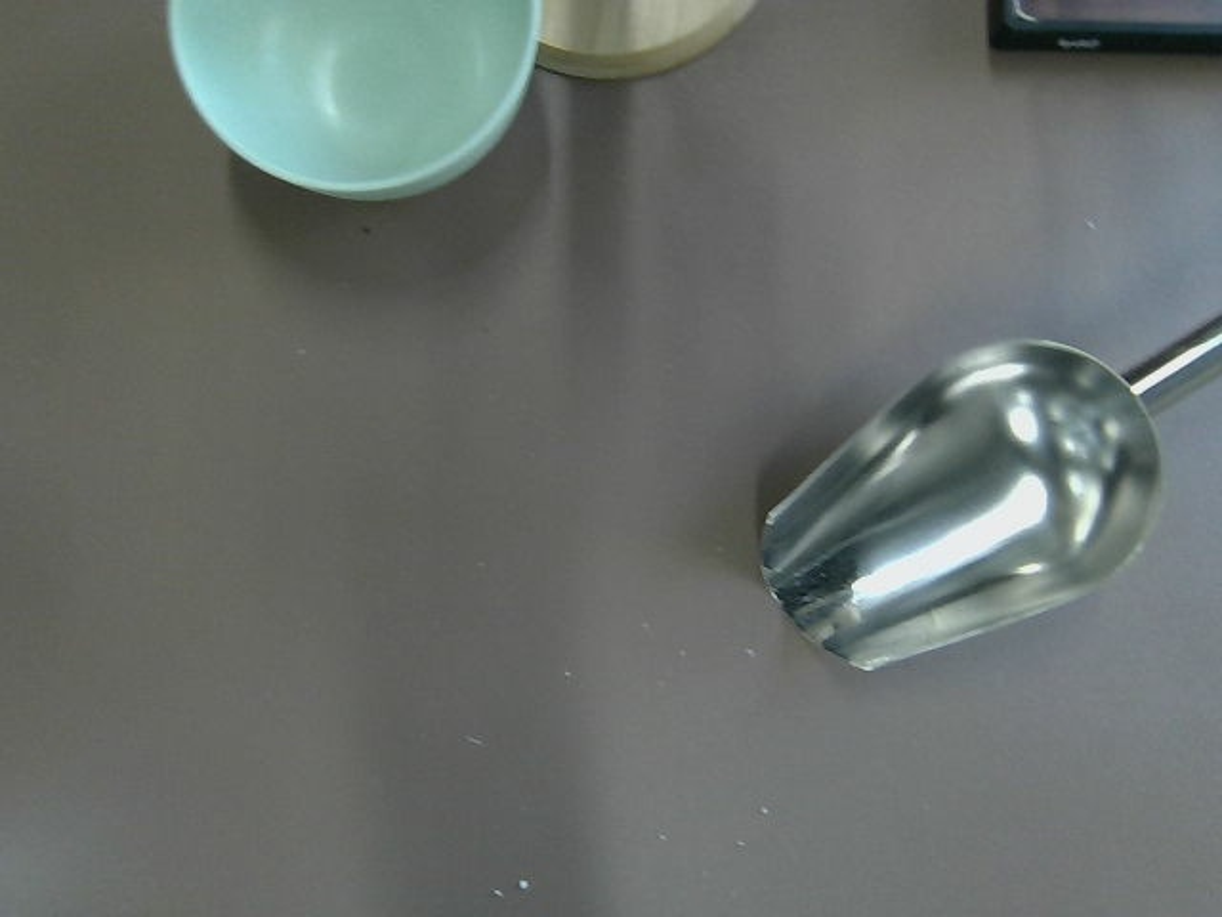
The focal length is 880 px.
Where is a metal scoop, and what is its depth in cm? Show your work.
Pixel: (965, 503)
Edge pixels: (763, 572), (1154, 425)
Size in pixels = sqrt((1154 - 763)**2 + (572 - 425)**2) = 418 px
True size ~ 15.0 cm
Distance = focal length * true size / size in pixels = 880 * 15.0 / 418 = 31.6 cm
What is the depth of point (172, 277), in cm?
37.3
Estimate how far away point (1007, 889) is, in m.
0.352
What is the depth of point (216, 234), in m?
0.373
